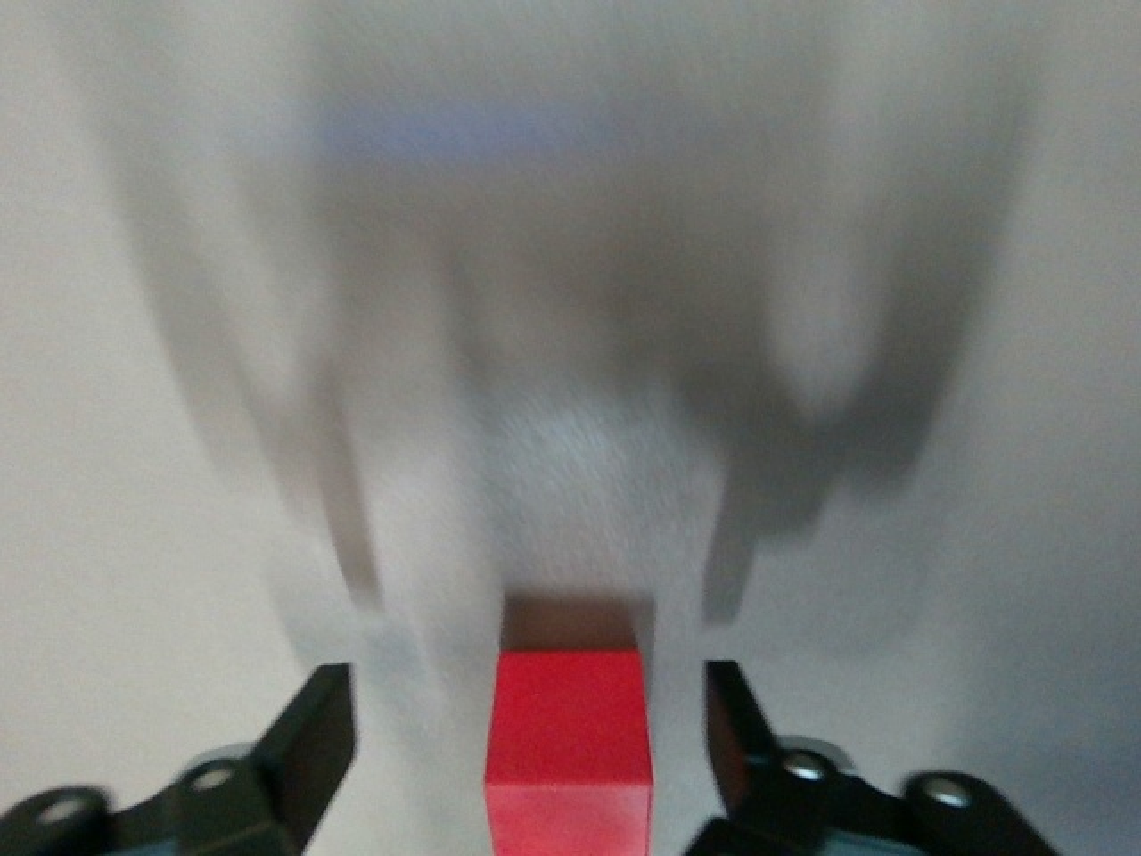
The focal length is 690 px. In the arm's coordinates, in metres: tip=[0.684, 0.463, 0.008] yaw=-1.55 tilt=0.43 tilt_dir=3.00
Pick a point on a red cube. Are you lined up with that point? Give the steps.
Red cube: pixel (567, 783)
Going straight down, the gripper lands at: (529, 682)
Offset right in the image ≈ 0.012 m
Offset up in the image ≈ 0.006 m (measured in the arm's xy plane; from this camera angle, the point appears below the landing spot)
Image right, in the arm's axes = (cos(yaw), sin(yaw)) = (cos(-1.55), sin(-1.55)) = (0.021, -1.000)
Image up, in the arm's axes = (-sin(yaw), cos(yaw)) = (1.000, 0.021)
Move = offset right · image right + offset up · image up = 0.012 · (0.021, -1.000) + 0.006 · (1.000, 0.021) = (0.006, -0.012) m
Target = tip + move = (0.684, 0.463) + (0.006, -0.012) = (0.690, 0.451) m
Length of the move = √(0.006² + (-0.012)²) = 0.013 m
Lined up (within 0.02 m)? 0.013 < 0.02, so yes
